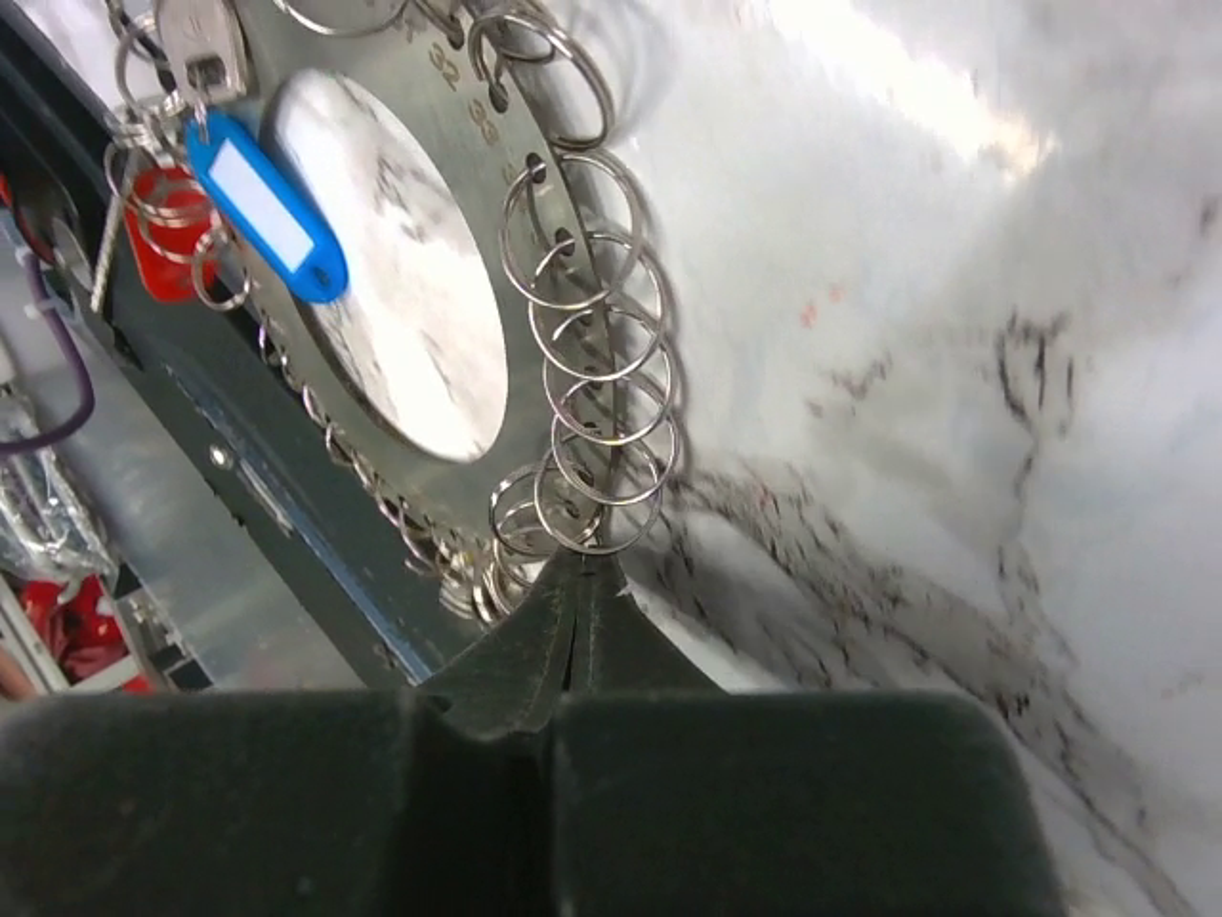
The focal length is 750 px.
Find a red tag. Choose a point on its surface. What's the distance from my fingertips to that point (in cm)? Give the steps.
Where the fingertips would meet: pixel (585, 561), depth ≈ 14.9 cm
Red tag: pixel (167, 190), depth ≈ 20.1 cm
Forward = object depth − fingertip depth = 20.1 − 14.9 = 5.2 cm
Right of the fingertips ≈ -11.6 cm
Down from the fingertips ≈ -9.4 cm
Total distance = √(forward² + right² + down²) = √(5.2² + (-11.6)² + (-9.4)²) = 15.8 cm
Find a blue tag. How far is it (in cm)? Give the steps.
Pixel: (249, 190)
Edges: (191, 123), (340, 293)
Span in pixels = √((340 − 191)² + (293 − 123)²) = 226 px
True span ≈ 5.2 cm
Depth = focal length × true span ÷ span in pixels = 750 × 5.2 ÷ 226 = 17.3 cm
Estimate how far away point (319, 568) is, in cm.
28.7
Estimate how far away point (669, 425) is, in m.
0.125
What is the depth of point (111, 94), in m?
0.224
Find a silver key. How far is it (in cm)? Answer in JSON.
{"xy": [201, 29], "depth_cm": 15.9}
